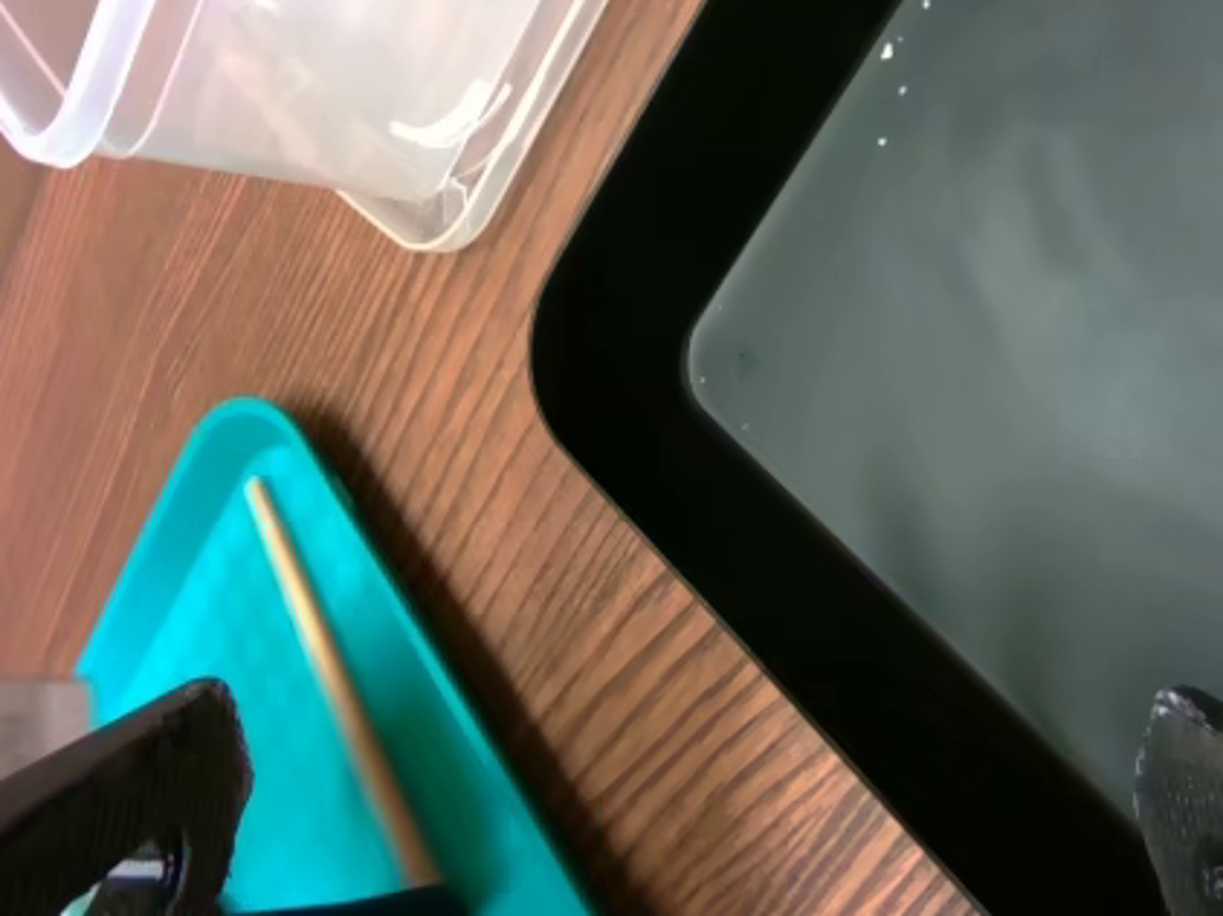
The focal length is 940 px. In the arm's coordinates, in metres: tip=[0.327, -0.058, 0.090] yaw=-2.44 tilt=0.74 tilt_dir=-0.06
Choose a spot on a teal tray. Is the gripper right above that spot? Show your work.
Teal tray: at (195, 615)
Where the gripper would land: (982, 599)
Error right in the image ≈ -0.282 m
Error up in the image ≈ -0.034 m
Image right, in the arm's axes = (cos(yaw), sin(yaw)) = (cos(-2.44), sin(-2.44)) = (-0.764, -0.645)
Image up, in the arm's axes = (-sin(yaw), cos(yaw)) = (0.645, -0.764)
Move = error right × image right + error up × image up = -0.282 × (-0.764, -0.645) + (-0.034) × (0.645, -0.764) = (0.194, 0.208) m
New position = tip + move = (0.327, -0.058) + (0.194, 0.208) = (0.521, 0.150) m
Distance to move = √(0.194² + 0.208²) = 0.284 m
Lined up (within 0.02 m)? 0.284 ≥ 0.02, so no
